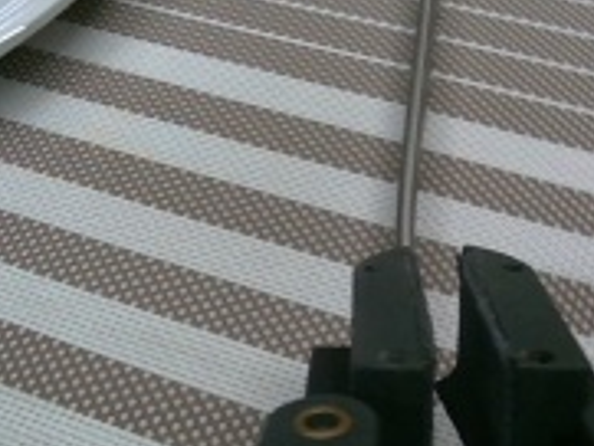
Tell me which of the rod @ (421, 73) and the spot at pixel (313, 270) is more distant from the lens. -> It's the rod @ (421, 73).
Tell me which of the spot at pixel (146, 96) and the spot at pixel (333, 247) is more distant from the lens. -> It's the spot at pixel (146, 96).
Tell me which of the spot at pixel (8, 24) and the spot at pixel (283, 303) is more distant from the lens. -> It's the spot at pixel (8, 24).
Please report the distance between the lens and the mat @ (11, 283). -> It's about 15.0 cm away.
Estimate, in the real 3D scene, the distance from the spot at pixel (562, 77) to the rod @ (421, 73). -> It comes to 3.4 cm.
